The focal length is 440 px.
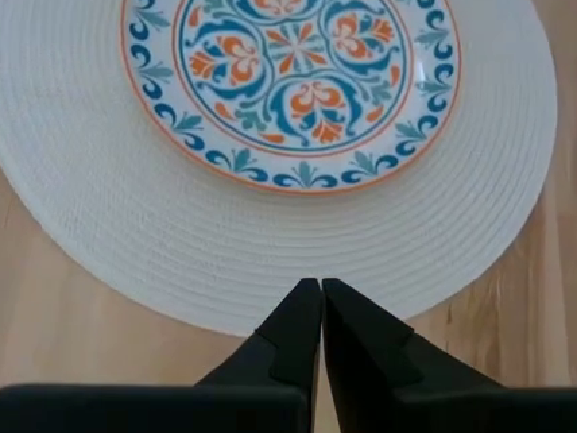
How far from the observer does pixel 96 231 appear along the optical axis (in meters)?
0.228

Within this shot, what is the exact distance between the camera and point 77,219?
0.228m

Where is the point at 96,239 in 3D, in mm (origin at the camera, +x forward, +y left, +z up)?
(227, 101, -12)

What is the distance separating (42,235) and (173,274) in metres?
0.070

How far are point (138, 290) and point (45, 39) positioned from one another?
0.517ft

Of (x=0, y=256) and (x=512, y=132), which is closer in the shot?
(x=0, y=256)

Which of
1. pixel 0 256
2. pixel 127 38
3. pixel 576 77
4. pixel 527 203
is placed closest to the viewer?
pixel 0 256

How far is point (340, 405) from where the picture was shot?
0.087m

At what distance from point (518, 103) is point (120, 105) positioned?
0.832 ft

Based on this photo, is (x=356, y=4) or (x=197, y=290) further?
(x=356, y=4)

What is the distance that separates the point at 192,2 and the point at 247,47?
44mm

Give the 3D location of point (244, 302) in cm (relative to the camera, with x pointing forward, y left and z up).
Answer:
(23.0, 2.3, -4.6)

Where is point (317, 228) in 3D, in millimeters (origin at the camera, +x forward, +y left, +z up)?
(247, -16, -7)

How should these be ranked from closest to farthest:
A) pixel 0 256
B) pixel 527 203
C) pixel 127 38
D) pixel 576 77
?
pixel 0 256
pixel 127 38
pixel 527 203
pixel 576 77

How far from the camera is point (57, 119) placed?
0.787 ft

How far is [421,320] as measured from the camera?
0.246m

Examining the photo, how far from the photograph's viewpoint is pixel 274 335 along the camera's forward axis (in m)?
0.073

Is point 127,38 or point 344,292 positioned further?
point 127,38

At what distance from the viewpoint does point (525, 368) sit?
249 millimetres

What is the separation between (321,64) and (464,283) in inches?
6.18

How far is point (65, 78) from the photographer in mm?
247

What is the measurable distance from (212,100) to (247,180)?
0.183 ft

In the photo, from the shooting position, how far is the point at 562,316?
261 mm
